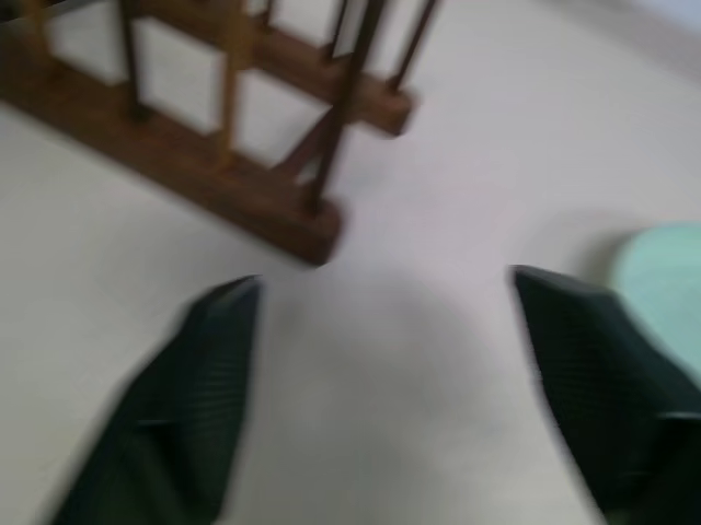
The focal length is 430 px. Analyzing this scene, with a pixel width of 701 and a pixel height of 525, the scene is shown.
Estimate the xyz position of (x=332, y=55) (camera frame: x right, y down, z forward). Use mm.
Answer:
(-7, -115, 239)

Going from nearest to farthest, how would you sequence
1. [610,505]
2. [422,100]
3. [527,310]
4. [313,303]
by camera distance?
[610,505] → [527,310] → [313,303] → [422,100]

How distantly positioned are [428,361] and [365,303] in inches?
1.23

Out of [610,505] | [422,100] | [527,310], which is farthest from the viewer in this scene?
[422,100]

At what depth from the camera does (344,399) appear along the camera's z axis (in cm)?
13.3

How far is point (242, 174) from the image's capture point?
16.5 centimetres

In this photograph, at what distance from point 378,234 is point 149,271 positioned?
0.090 meters

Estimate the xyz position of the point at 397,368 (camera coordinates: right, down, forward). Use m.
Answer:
(0.017, 0.036, 0.146)

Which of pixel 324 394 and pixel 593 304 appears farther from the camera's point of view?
pixel 324 394

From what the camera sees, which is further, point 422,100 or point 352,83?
point 422,100

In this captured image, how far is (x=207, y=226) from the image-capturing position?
6.53 inches

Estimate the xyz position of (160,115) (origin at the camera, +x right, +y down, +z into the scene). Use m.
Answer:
(-0.074, -0.059, 0.172)

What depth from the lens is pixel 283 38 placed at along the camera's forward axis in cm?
23.7

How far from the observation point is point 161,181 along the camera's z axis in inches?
6.70

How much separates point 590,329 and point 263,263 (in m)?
0.116

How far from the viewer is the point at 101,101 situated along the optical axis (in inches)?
6.62

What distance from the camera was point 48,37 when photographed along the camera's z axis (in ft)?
0.537

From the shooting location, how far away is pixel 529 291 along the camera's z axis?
0.095 metres

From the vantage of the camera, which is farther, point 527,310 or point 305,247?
point 305,247

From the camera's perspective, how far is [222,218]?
0.171 m

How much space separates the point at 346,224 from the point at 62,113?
120mm

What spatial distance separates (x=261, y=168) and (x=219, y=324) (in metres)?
0.104
